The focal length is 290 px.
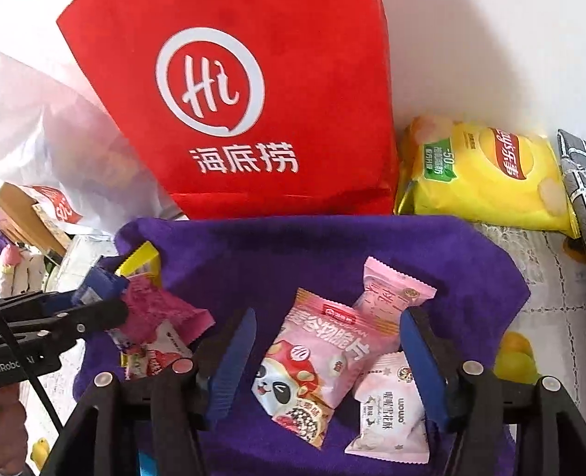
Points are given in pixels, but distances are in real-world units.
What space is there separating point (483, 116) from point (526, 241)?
14.1cm

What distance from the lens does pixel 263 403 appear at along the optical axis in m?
0.151

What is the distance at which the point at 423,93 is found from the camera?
23.9 cm

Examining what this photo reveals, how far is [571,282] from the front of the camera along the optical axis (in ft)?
0.504

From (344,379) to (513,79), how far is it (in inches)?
12.06

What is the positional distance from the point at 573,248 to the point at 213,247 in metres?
0.349

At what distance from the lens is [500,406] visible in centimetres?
4.6

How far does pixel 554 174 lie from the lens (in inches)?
7.04

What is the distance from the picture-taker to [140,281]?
0.210 m

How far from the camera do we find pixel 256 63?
0.140 m

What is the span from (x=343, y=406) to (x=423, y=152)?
209mm

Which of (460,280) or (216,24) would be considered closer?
(216,24)

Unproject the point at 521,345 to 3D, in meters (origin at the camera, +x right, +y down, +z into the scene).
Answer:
(0.163, 0.080, 0.147)

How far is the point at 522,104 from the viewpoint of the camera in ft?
0.667

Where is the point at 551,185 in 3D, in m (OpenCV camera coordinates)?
(0.232, -0.049, 0.177)

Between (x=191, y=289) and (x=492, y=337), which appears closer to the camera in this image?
(x=492, y=337)

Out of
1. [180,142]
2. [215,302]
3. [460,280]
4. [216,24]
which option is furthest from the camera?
[215,302]

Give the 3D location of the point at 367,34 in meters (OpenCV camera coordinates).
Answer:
(0.033, -0.098, 0.109)

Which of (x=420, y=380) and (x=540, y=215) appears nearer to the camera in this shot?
(x=420, y=380)

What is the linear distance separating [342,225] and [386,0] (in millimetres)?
204

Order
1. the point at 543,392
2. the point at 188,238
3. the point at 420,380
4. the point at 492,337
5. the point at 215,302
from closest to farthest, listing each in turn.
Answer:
1. the point at 543,392
2. the point at 420,380
3. the point at 492,337
4. the point at 215,302
5. the point at 188,238

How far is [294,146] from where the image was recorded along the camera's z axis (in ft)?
0.607

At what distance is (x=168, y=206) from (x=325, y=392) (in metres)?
0.276
